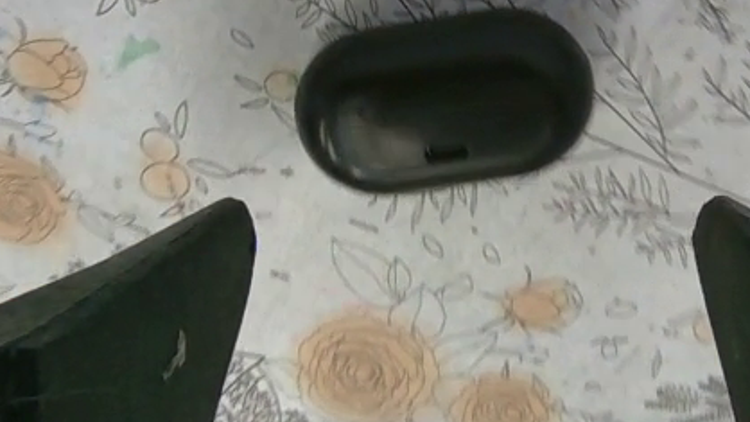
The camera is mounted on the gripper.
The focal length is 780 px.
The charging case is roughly 3.7 centimeters across.
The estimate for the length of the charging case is 6.5 centimeters.
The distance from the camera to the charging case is 16.5 centimeters.
